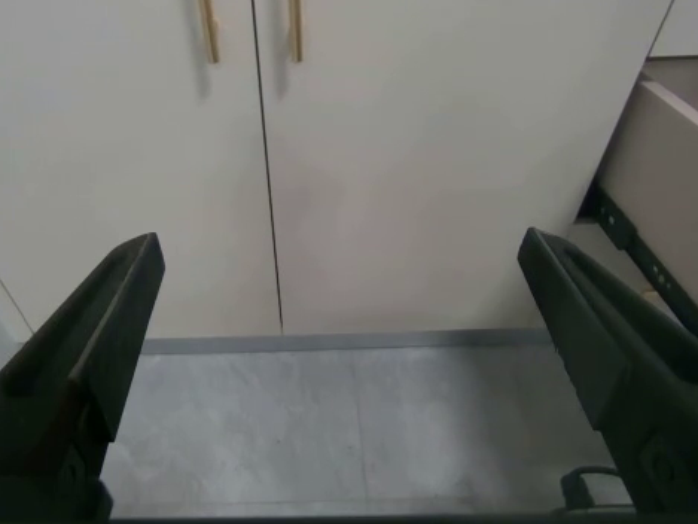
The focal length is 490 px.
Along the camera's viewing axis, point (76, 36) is 45 centimetres out.
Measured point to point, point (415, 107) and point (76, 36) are 36 centimetres apart.
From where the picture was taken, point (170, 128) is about 53 centimetres away.
